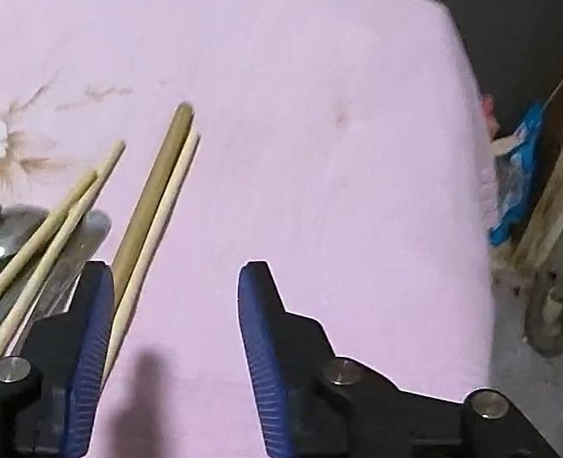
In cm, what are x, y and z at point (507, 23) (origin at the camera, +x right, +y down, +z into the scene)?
(56.6, -45.4, 104.6)

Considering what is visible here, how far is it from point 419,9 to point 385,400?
34.7 cm

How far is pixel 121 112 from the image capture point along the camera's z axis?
0.250 metres

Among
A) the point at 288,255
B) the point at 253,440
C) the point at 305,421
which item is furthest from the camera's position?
the point at 288,255

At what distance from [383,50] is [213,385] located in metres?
0.232

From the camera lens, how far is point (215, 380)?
0.505ft

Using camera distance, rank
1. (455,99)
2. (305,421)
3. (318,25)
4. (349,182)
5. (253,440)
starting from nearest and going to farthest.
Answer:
(305,421) → (253,440) → (349,182) → (455,99) → (318,25)

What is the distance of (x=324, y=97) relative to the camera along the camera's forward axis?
0.857 ft

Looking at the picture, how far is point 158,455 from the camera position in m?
0.135

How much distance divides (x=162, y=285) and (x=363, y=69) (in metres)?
0.179

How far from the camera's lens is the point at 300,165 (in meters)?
0.222

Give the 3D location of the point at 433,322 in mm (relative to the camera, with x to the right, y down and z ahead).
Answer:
(54, 33, 168)

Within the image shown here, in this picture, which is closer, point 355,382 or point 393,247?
point 355,382

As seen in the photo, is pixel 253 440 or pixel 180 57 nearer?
pixel 253 440

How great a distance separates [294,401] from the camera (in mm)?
81

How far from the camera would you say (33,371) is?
0.249 feet

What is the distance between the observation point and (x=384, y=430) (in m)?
0.073

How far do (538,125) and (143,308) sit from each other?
3.741ft

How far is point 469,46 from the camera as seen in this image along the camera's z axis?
1119mm

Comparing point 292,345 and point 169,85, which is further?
point 169,85

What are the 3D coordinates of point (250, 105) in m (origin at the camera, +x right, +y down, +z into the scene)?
(-0.015, -0.064, 0.254)

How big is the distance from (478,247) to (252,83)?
0.494ft

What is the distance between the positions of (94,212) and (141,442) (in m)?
0.104
